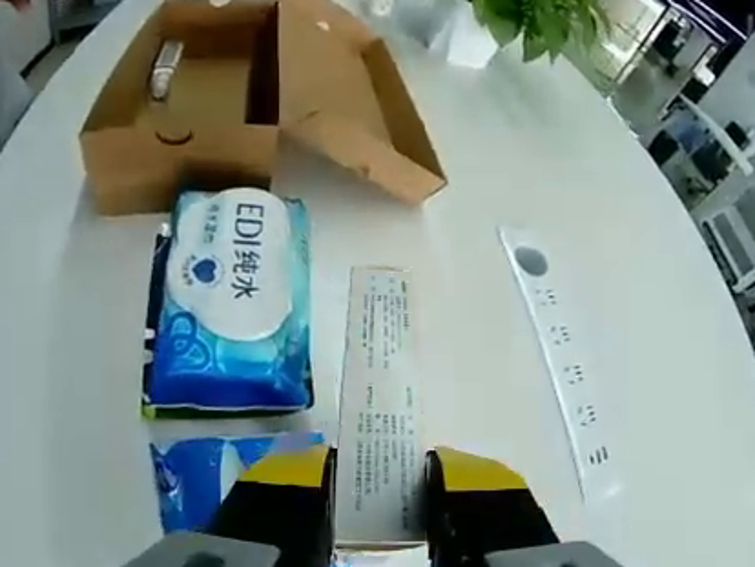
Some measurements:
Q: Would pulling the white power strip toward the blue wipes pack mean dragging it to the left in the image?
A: yes
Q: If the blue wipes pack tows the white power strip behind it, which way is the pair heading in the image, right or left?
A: left
